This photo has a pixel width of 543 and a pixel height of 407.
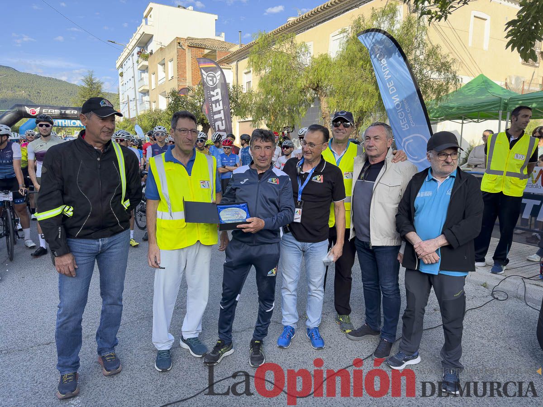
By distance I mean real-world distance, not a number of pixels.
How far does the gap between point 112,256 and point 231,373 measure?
1.43 m

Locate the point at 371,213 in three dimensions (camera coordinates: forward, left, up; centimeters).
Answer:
(324, -95, -9)

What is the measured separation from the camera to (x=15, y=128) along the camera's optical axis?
112ft

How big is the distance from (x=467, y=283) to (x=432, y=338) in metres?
1.91

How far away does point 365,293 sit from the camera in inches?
139

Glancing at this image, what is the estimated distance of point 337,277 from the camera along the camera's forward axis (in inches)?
148

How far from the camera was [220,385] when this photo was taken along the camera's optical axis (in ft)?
9.20

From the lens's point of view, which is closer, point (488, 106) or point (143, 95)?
point (488, 106)

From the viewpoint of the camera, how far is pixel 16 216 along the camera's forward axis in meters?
7.51

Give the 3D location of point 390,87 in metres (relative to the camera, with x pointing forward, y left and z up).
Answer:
(6.86, -2.39, 2.33)

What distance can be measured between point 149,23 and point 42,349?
167 feet

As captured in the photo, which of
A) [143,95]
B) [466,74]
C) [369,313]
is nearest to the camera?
[369,313]

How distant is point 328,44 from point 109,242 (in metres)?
16.5

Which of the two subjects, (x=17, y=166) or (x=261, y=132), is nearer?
(x=261, y=132)

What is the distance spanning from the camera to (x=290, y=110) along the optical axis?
1404 centimetres

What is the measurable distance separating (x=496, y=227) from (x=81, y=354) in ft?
26.9

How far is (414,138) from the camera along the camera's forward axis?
6375 millimetres

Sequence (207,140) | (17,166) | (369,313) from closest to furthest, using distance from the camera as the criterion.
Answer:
(369,313), (17,166), (207,140)

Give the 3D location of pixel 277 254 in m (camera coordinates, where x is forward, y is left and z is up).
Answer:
(3.06, -0.05, -0.46)

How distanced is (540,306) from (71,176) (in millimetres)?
5256

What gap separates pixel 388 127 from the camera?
3.25 m

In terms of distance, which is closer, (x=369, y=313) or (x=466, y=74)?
(x=369, y=313)

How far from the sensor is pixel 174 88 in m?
32.7
